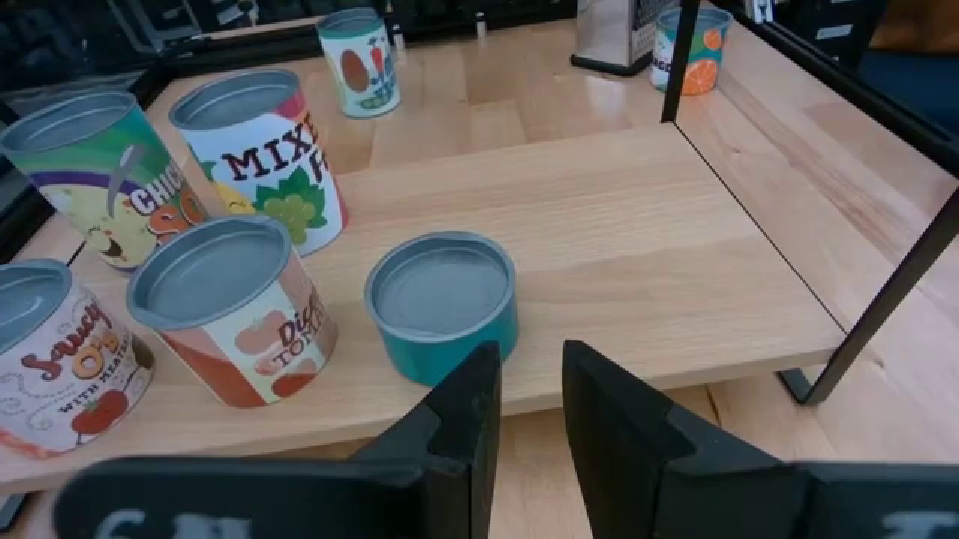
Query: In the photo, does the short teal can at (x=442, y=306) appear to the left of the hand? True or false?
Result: true
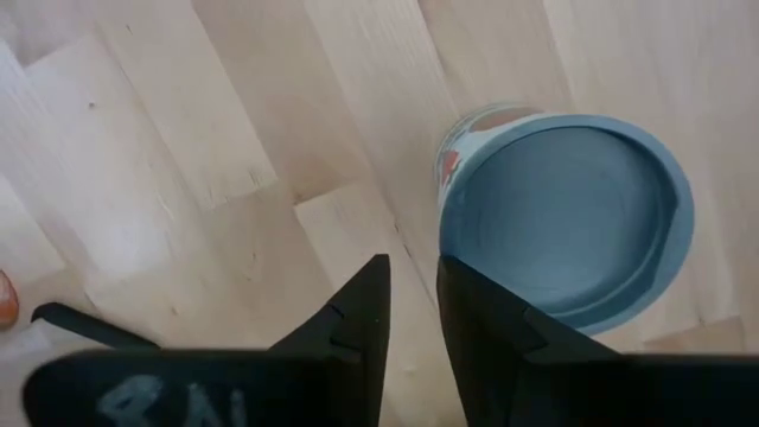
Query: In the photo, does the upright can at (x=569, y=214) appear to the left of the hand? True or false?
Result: false
